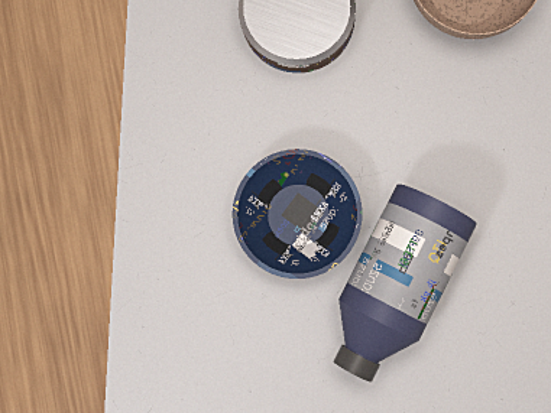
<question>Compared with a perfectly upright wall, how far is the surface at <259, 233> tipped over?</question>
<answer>Approx. 41°</answer>
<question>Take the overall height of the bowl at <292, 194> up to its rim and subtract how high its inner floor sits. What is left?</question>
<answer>Approx. 2.5 centimeters</answer>
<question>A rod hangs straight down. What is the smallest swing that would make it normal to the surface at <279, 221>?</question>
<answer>Approx. 0°</answer>
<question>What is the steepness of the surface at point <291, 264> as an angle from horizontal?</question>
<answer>Approx. 53°</answer>
